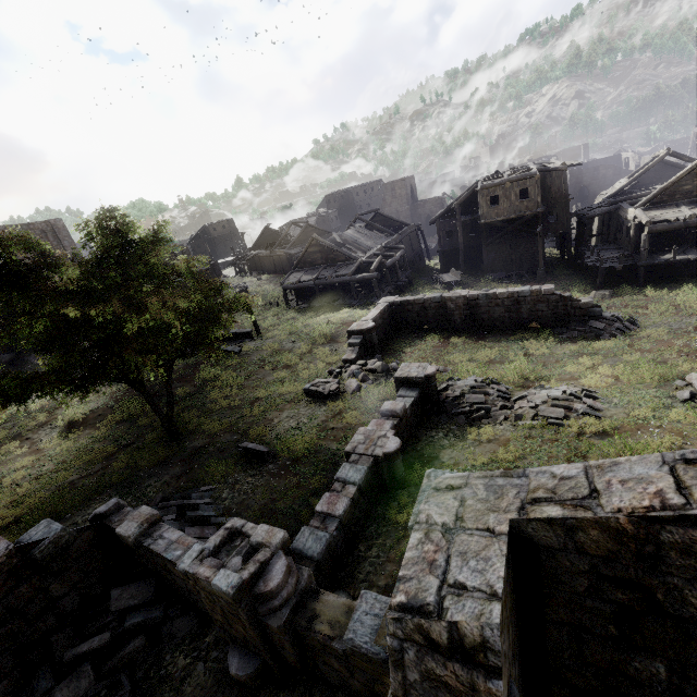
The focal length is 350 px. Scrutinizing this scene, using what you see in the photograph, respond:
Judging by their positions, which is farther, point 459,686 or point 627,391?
point 627,391

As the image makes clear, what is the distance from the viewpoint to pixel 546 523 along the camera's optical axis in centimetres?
259

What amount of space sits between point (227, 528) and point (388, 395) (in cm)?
1032

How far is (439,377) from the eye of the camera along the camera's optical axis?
17453 millimetres

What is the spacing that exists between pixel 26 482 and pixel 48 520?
923 cm

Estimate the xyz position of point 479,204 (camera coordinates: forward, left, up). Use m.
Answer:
(31.38, -11.81, 12.99)

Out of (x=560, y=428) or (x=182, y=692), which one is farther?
(x=560, y=428)

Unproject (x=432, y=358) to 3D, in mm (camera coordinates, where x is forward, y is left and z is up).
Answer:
(19703, -4772, -585)

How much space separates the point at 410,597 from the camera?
2445 millimetres

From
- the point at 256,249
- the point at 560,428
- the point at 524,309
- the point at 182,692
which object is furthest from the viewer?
the point at 256,249

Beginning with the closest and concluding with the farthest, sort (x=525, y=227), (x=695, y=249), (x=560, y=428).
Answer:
1. (x=560, y=428)
2. (x=695, y=249)
3. (x=525, y=227)

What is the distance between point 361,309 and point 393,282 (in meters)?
6.42

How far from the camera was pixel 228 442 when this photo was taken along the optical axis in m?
14.7

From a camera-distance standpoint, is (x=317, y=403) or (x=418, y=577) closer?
(x=418, y=577)

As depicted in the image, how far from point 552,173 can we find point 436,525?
36.4 meters

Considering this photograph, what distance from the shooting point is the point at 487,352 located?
18797 millimetres

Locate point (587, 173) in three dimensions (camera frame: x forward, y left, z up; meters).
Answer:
(56.09, -38.48, 28.13)

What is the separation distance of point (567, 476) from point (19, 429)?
25.0m

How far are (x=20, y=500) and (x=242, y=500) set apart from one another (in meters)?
9.46

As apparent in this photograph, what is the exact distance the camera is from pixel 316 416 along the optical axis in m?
15.8

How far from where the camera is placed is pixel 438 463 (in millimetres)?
11656

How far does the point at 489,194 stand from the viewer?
30750 millimetres

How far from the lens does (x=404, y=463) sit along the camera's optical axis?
12.1 metres
